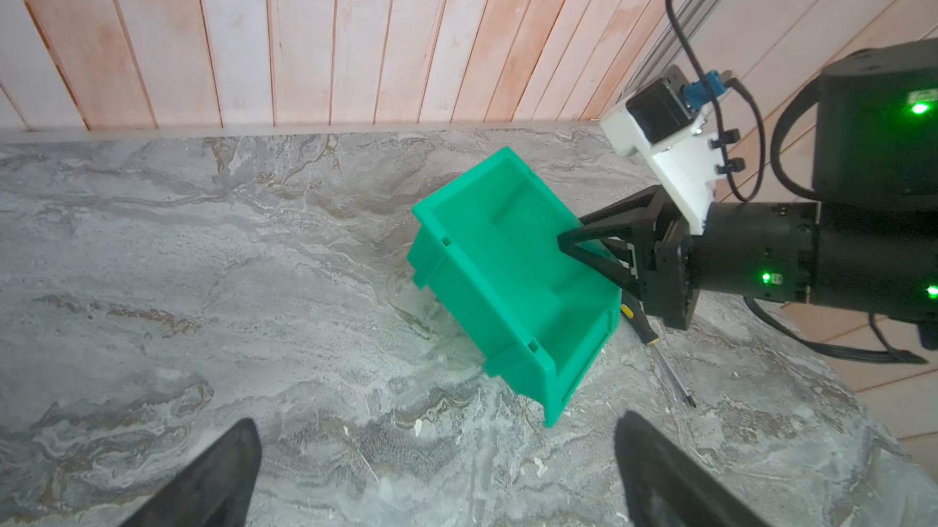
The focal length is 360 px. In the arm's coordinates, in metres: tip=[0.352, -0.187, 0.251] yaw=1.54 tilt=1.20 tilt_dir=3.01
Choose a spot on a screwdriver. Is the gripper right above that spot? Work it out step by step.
Screwdriver: at (651, 338)
Going straight down, the gripper lands at: (353, 519)
Gap right in the image ≈ 0.335 m
Gap up in the image ≈ 0.167 m
Image right, in the arm's axes = (cos(yaw), sin(yaw)) = (cos(1.54), sin(1.54)) = (0.031, 1.000)
Image up, in the arm's axes = (-sin(yaw), cos(yaw)) = (-1.000, 0.031)
Move = gap right · image right + gap up · image up = 0.335 · (0.031, 1.000) + 0.167 · (-1.000, 0.031) = (-0.157, 0.340) m
Goal = tip + move = (0.352, -0.187) + (-0.157, 0.340) = (0.195, 0.153) m
Length of the move = √((-0.157)² + 0.340²) = 0.374 m
Lined up (within 0.02 m)? 0.374 ≥ 0.02, so no
